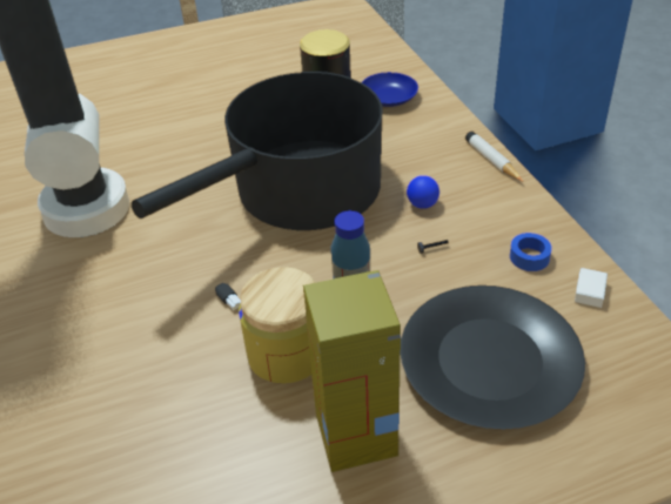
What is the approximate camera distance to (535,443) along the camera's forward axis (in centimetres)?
74.3

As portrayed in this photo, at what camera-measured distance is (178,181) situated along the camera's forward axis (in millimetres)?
845

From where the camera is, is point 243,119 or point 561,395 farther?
point 243,119

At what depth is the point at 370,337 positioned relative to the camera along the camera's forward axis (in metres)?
0.61

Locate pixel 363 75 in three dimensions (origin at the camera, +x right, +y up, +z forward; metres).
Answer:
(0.046, 0.288, 1.252)

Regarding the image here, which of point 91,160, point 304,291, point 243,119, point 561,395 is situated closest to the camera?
point 304,291

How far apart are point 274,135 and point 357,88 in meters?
0.14

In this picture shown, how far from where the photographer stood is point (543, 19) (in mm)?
2310

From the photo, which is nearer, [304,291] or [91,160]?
[304,291]

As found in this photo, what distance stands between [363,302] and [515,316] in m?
0.28

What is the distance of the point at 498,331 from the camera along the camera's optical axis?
840mm

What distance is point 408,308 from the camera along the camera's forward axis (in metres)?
0.88

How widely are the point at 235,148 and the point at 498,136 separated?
6.118 feet

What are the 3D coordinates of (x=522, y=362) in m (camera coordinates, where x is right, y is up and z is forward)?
(0.195, -0.115, 0.809)

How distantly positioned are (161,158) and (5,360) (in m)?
0.38

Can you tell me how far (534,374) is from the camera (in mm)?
797

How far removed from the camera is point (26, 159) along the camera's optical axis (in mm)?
904
